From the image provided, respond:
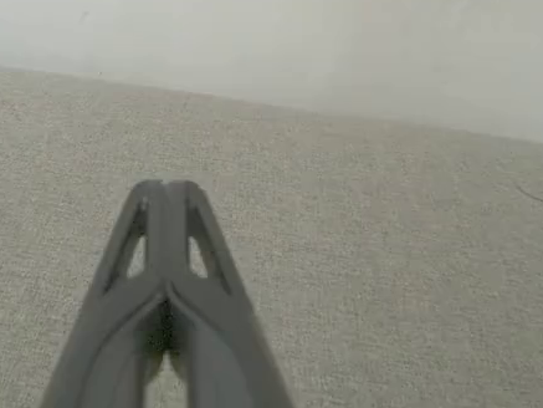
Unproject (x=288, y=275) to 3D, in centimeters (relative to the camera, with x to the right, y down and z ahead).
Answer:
(0.7, 3.4, 30.9)

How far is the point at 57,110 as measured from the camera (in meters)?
0.384

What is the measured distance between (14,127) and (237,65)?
0.810 ft

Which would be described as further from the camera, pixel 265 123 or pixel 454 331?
pixel 265 123

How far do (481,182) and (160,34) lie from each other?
29.2 centimetres

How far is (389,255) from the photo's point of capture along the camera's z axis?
33.8 cm

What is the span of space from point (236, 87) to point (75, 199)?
283 millimetres

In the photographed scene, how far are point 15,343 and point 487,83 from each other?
18.02 inches

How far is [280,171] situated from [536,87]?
0.300 m

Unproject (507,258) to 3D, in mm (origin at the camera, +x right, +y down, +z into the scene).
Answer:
(123, 28, 360)

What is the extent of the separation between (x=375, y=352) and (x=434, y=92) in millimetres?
341

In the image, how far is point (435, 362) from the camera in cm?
29.1

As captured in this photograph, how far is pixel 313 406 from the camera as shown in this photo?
0.851 ft

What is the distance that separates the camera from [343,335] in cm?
29.0

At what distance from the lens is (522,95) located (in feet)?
1.867

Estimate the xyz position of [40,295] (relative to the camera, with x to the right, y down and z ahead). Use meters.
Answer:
(-0.102, 0.041, 0.266)

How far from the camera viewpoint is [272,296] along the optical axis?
296mm

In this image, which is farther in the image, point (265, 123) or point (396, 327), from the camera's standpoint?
point (265, 123)

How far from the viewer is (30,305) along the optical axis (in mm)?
261

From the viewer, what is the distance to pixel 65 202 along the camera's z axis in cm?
31.3
